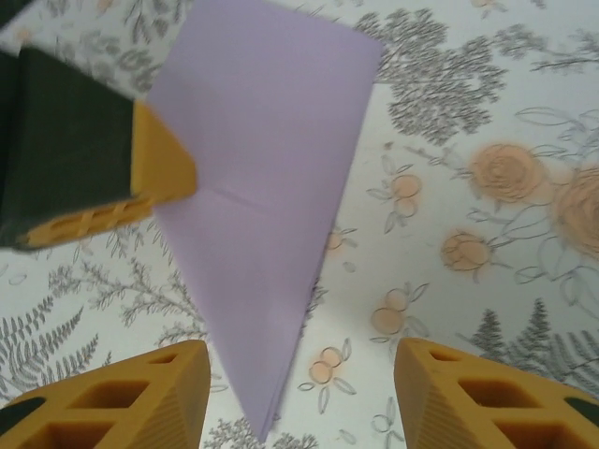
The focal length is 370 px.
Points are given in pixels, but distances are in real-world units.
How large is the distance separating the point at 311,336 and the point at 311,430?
0.04 m

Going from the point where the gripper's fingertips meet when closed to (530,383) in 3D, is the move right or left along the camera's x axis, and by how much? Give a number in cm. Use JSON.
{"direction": "right", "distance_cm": 4.3}

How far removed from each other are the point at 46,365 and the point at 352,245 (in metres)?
0.18

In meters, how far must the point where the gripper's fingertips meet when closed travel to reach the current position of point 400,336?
0.08

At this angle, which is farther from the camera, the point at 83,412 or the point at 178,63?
the point at 178,63

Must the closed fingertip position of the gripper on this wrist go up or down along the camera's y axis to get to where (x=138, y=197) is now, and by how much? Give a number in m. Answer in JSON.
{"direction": "up", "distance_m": 0.043}

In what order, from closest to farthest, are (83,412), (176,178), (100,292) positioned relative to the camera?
1. (83,412)
2. (176,178)
3. (100,292)

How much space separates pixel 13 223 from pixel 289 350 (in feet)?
0.38

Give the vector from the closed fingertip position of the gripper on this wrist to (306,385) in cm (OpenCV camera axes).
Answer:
(0.2, 3.7, 6.9)

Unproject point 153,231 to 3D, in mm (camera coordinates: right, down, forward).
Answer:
(-79, 4, 198)

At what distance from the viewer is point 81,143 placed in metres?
0.12

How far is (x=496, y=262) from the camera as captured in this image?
0.15 metres

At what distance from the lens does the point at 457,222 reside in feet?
0.53

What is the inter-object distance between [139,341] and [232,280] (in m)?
0.06

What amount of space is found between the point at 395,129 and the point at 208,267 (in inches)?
4.50

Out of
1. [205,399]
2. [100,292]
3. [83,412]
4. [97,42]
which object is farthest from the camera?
[97,42]

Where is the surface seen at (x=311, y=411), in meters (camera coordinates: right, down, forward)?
(0.005, 0.081, 0.159)

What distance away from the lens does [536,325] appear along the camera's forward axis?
0.15 meters

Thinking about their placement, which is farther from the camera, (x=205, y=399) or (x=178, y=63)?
(x=178, y=63)

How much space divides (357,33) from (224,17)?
3.23 inches

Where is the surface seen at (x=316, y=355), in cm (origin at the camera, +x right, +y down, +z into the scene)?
(0.7, 5.9, 16.4)

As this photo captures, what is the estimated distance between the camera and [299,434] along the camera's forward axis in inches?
6.24

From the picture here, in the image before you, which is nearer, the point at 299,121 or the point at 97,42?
the point at 299,121

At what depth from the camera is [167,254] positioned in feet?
0.63

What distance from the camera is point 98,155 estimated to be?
0.12 meters

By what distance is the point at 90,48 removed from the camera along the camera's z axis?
9.45 inches

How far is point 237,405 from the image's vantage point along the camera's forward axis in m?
0.17
